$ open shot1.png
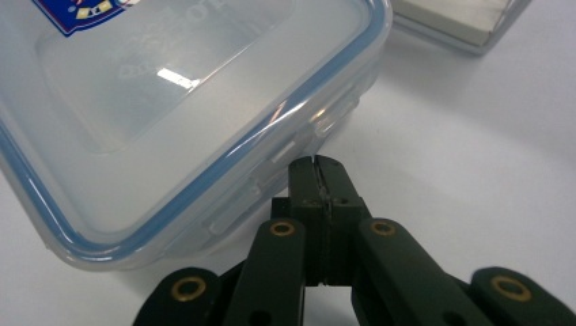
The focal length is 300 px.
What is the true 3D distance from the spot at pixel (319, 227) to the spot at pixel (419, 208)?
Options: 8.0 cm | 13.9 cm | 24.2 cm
8.0 cm
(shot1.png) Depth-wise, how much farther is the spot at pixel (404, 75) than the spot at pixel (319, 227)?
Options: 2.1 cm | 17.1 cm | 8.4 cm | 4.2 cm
8.4 cm
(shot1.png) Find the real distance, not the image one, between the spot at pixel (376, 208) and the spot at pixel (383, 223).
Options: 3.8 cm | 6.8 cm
6.8 cm
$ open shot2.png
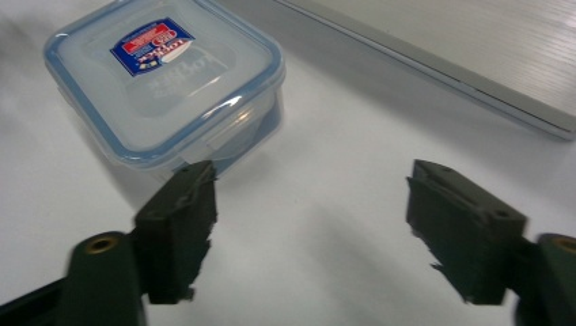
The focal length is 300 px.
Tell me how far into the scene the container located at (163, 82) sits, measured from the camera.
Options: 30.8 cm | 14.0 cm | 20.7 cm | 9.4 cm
14.0 cm
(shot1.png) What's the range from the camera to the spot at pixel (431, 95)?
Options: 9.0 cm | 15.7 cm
15.7 cm
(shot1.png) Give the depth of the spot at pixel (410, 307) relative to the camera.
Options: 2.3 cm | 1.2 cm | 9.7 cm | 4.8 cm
4.8 cm
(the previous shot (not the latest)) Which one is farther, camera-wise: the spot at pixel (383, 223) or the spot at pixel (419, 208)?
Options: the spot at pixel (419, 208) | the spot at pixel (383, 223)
the spot at pixel (419, 208)
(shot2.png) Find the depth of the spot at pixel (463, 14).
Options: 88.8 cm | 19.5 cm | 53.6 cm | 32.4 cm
19.5 cm
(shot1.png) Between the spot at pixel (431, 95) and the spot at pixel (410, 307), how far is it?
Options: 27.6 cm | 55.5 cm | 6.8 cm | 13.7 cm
13.7 cm
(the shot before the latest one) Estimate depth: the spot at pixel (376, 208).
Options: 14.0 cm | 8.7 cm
14.0 cm
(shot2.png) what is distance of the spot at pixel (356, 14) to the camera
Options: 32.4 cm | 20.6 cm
20.6 cm
